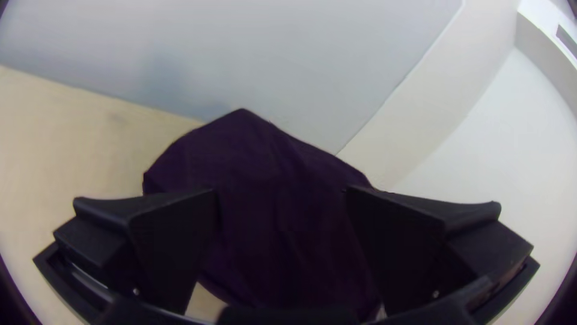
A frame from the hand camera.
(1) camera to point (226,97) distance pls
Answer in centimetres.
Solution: approx. 36.7 cm
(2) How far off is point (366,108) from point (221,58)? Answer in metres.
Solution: approx. 0.407 m
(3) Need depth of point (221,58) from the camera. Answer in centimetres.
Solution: approx. 30.8 cm
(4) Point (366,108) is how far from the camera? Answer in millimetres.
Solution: approx. 546 mm
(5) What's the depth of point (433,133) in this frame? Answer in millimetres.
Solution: approx. 914 mm
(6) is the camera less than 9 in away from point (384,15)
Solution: no
